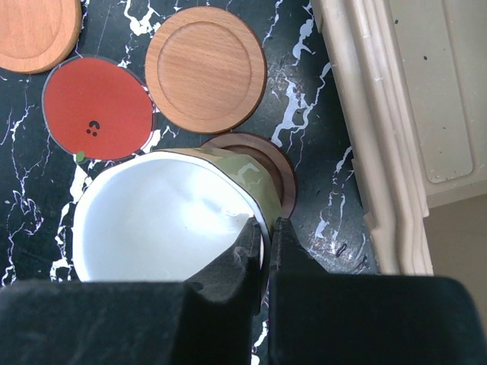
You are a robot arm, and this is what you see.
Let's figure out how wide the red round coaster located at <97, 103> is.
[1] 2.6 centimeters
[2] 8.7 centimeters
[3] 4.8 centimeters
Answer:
2
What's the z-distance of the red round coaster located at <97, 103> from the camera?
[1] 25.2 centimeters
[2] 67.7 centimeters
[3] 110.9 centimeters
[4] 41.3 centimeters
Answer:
1
